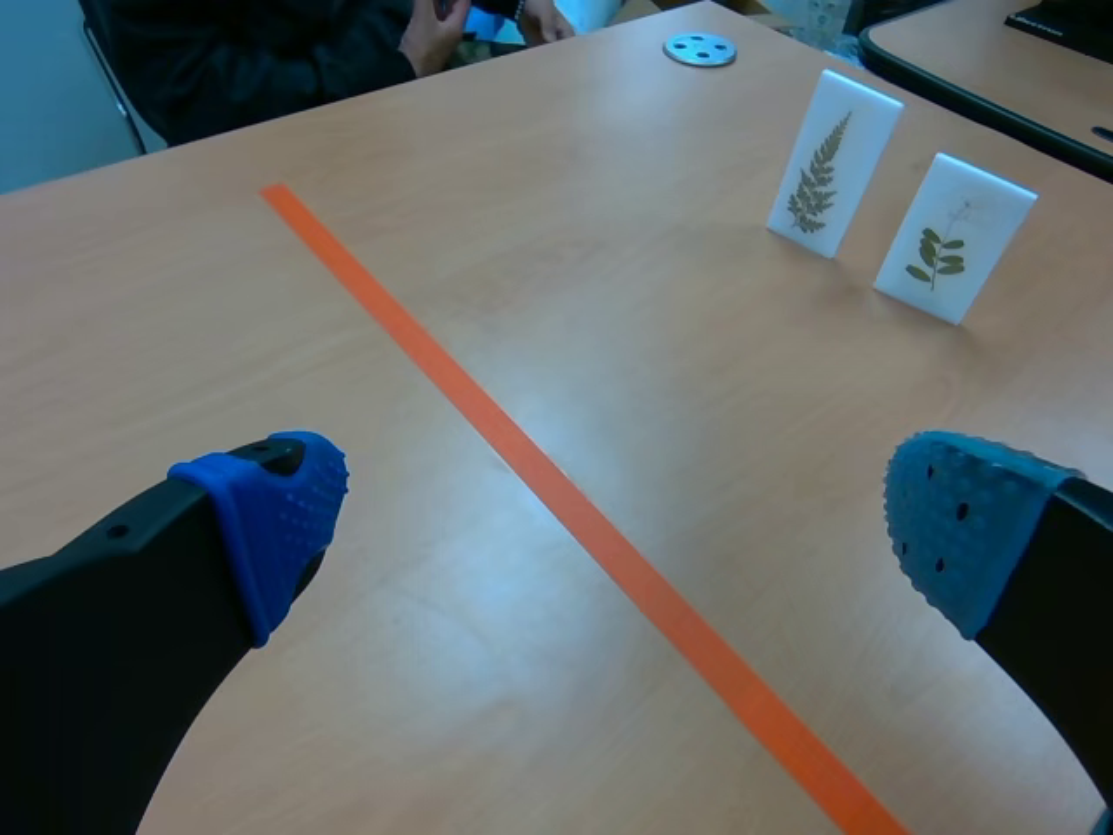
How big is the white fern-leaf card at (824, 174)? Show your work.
Physical size ≈ 11.1 cm
Endpoints: (794, 241), (865, 86)
Size in pixels = √((865 - 794)² + (241 - 86)²) = 170 px
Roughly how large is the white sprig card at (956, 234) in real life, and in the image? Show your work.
Physical size ≈ 9.3 cm
Endpoints: (920, 309), (987, 173)
Size in pixels = √((987 - 920)² + (309 - 173)²) = 152 px
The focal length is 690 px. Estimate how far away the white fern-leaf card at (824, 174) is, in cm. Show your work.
Depth = focal length × physical size / size in pixels = 690 × 11.1 / 170 = 45.1 cm
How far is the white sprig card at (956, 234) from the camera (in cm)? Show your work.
Depth = focal length × physical size / size in pixels = 690 × 9.3 / 152 = 42.2 cm
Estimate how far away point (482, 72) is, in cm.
64.1
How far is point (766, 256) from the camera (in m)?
0.49
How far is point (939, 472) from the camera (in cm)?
9.6
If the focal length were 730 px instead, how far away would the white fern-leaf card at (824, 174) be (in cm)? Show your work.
Depth = focal length × physical size / size in pixels = 730 × 11.1 / 170 = 47.7 cm
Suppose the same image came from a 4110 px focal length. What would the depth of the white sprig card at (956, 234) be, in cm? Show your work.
Depth = focal length × physical size / size in pixels = 4110 × 9.3 / 152 = 251.5 cm
